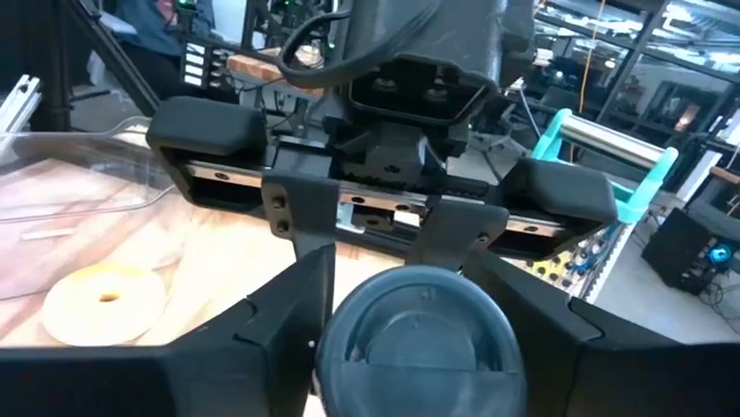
required lateral move for the donut - Left.
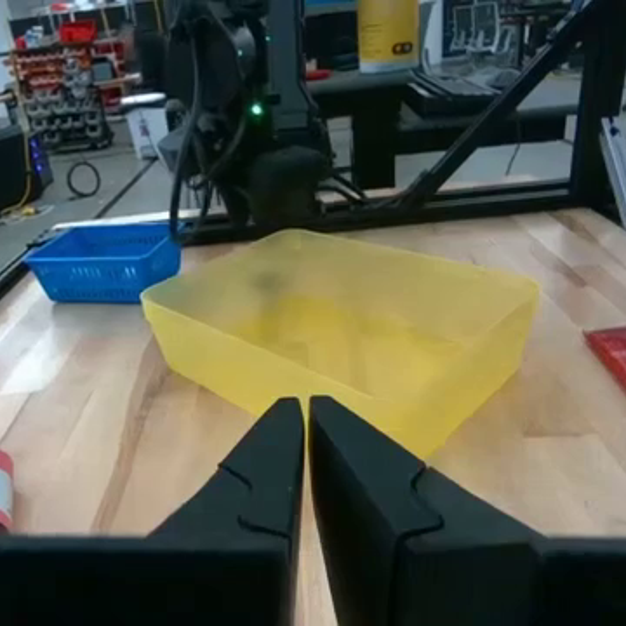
required lateral move for the yellow bin near (379,327) - Right.
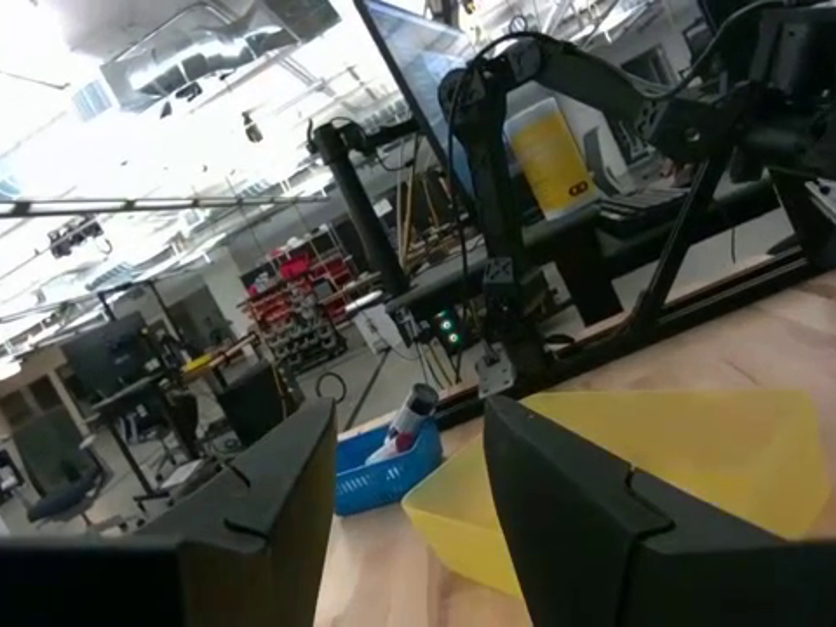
required lateral move for the shallow yellow plastic tray near (727,443) - Right.
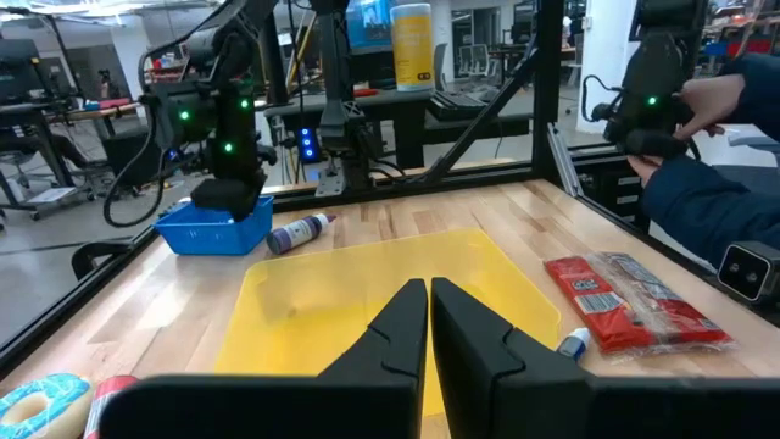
required lateral move for the yellow tray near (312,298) - Left.
